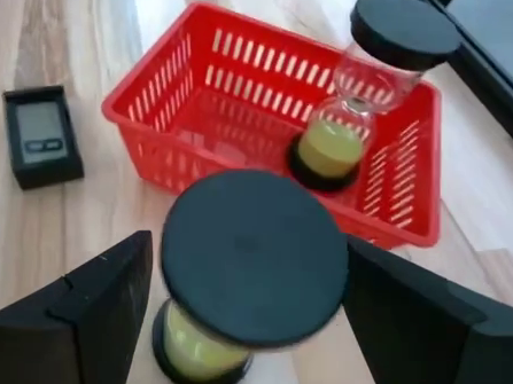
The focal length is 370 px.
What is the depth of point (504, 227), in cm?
23.3
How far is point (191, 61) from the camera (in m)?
0.241
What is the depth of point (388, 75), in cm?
16.1
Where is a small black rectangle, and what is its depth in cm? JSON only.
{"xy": [43, 143], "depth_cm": 20.4}
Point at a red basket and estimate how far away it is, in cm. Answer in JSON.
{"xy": [209, 107], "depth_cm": 25.5}
